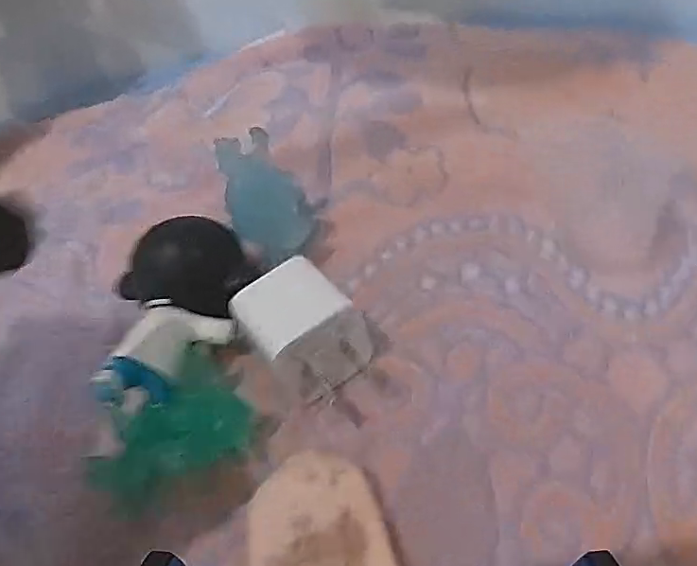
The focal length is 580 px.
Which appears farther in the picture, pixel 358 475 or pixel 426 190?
pixel 426 190

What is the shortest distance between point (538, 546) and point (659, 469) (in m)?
0.036

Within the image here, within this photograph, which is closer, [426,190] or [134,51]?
[426,190]

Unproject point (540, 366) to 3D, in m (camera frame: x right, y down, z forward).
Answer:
(0.052, 0.021, 0.150)

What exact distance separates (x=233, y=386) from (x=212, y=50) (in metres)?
0.328

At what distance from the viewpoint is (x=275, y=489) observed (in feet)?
0.440

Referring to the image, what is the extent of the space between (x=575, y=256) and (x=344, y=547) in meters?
0.112

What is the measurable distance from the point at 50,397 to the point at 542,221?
0.608ft

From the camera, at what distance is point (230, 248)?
0.609 ft

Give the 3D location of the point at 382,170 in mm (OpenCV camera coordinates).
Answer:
(13, -44, 223)

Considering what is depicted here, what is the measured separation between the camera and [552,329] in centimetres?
15.7

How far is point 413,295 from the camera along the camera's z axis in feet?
0.587

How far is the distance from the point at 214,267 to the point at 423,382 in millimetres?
74

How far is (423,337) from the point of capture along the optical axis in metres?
0.167

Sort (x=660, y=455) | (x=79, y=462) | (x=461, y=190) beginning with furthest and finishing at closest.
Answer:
(x=461, y=190), (x=79, y=462), (x=660, y=455)

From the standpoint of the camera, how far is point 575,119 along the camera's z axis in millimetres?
217

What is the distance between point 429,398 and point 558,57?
17.9cm

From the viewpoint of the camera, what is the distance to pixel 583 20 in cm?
32.0

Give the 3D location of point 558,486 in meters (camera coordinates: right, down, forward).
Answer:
(0.050, 0.047, 0.125)

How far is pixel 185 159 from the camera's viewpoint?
262 mm

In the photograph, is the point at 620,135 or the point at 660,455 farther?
the point at 620,135

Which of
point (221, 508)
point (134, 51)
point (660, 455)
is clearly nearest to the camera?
point (660, 455)

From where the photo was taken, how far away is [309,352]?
5.94 inches
